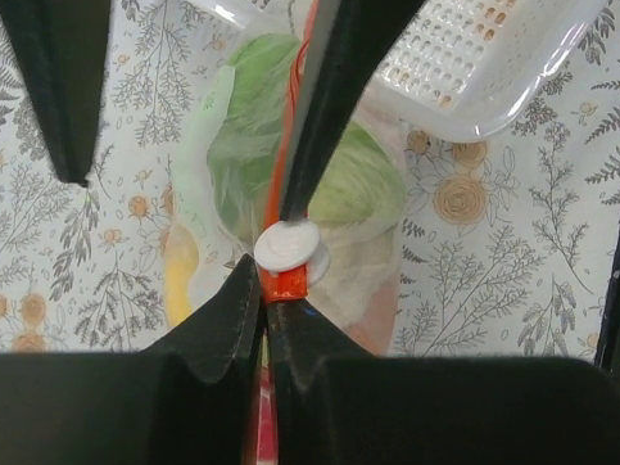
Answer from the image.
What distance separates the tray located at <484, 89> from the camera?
about 40.4 centimeters
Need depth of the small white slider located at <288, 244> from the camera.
about 11.0 centimeters
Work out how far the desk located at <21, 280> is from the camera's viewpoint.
about 46.4 centimeters
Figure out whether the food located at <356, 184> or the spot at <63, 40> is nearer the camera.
the spot at <63, 40>
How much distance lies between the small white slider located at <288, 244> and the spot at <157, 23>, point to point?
about 42.7 centimeters
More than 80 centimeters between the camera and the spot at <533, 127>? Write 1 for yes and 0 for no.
0
